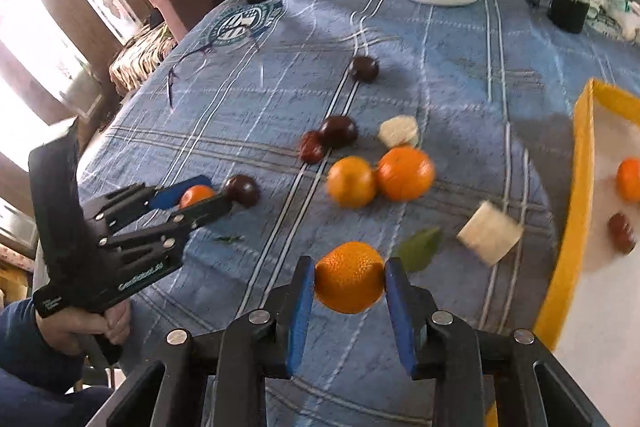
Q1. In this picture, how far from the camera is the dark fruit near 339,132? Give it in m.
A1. about 0.206 m

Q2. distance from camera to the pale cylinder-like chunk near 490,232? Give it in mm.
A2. about 145 mm

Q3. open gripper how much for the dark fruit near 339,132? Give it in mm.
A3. about 29 mm

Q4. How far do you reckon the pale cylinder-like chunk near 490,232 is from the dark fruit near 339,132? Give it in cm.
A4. about 12.8 cm

